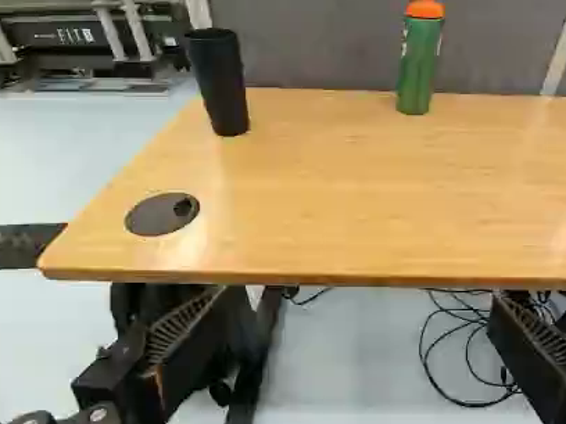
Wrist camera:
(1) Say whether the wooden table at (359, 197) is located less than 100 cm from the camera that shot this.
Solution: yes
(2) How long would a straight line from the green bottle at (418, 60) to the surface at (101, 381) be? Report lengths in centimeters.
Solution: The distance is about 68.2 cm.
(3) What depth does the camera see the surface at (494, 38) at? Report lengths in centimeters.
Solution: About 69.5 cm from the camera.
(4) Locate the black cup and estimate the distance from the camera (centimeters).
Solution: (218, 82), 58.2 cm
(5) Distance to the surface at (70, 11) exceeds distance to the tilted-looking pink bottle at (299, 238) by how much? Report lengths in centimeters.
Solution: There isn't a tilted-looking pink bottle in this view.
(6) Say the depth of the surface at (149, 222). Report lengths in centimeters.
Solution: 46.6 cm or so.
